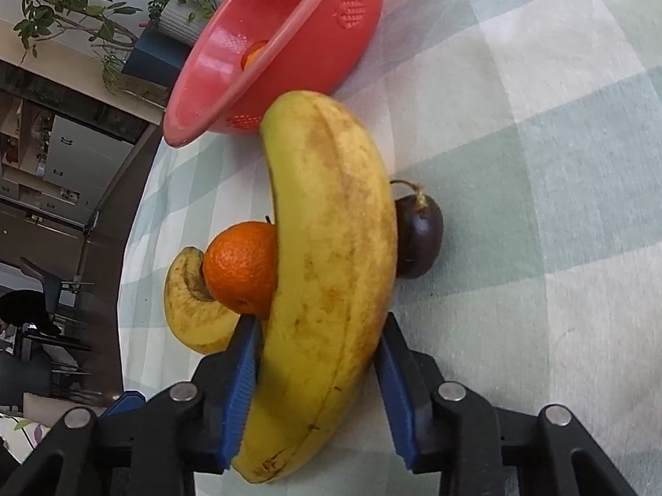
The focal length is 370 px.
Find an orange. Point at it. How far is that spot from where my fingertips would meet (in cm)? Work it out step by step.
Where the fingertips would meet: at (318, 331), depth ≈ 12.9 cm
Orange: at (239, 267), depth ≈ 11.7 cm
Forward = object depth - fingertip depth = 11.7 - 12.9 = -1.2 cm
Right of the fingertips ≈ -2.6 cm
Down from the fingertips ≈ -2.5 cm
Straight-line distance = √(forward² + right² + down²) = √((-1.2)² + (-2.6)² + (-2.5)²) = 3.8 cm
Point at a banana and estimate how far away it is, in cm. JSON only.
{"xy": [335, 216], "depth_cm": 8.9}
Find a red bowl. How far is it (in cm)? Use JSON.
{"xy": [299, 22], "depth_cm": 12.9}
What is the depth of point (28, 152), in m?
3.470
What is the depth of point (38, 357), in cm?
243.5
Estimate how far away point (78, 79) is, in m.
2.425
